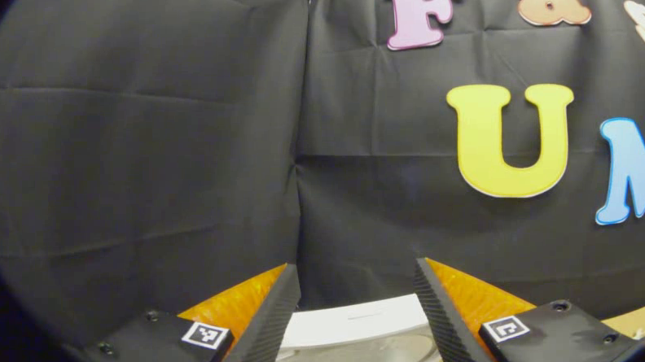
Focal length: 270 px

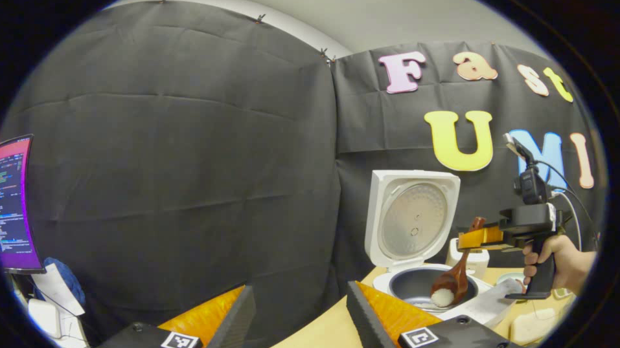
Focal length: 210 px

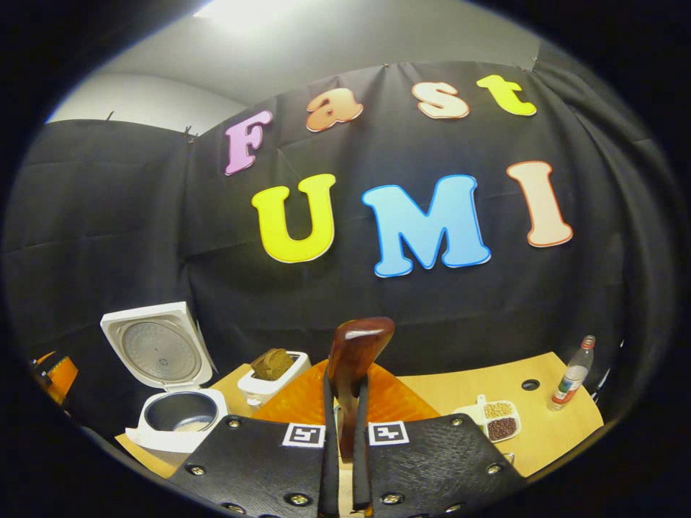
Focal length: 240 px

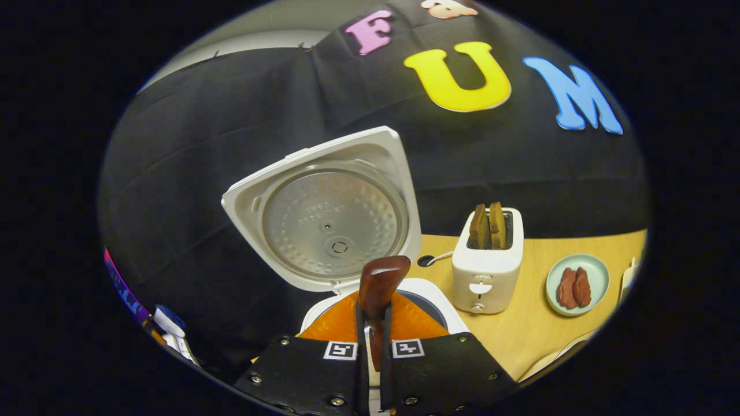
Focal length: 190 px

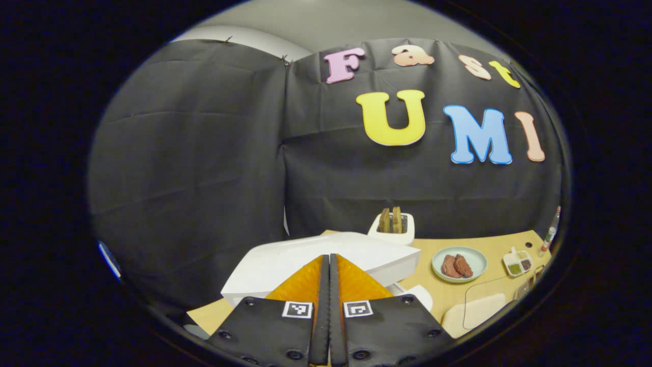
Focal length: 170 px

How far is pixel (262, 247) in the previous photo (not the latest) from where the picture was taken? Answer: 232 mm.
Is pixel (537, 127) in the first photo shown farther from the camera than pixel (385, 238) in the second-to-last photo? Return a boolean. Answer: True
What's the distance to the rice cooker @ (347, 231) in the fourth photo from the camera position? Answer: 253 mm.
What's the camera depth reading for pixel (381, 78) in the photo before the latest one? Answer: 544 mm.
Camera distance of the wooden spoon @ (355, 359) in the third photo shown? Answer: 90 mm.
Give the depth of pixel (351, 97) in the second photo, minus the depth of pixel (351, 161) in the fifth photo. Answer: 432 mm.
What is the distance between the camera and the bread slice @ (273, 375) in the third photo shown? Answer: 465 mm.
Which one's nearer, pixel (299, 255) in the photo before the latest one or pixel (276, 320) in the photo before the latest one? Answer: Pixel (299, 255) in the photo before the latest one.
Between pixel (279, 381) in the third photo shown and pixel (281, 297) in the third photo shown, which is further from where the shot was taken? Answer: Pixel (281, 297) in the third photo shown.
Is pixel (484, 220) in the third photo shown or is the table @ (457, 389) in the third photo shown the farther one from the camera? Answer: Pixel (484, 220) in the third photo shown.
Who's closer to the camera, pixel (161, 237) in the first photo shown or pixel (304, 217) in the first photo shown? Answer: Pixel (161, 237) in the first photo shown.
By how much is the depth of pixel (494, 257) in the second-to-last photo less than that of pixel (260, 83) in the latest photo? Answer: 580 mm.
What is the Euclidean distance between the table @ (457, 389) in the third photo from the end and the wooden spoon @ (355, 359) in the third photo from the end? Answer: 606 mm.
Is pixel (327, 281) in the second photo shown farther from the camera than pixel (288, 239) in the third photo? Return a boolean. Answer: True
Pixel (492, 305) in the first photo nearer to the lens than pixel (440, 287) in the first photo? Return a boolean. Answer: True
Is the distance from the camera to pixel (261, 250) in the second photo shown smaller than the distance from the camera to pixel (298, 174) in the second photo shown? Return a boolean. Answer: True
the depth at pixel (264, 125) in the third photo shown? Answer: 811 mm.
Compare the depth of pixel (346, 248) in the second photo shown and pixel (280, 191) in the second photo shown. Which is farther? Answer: Pixel (346, 248) in the second photo shown.
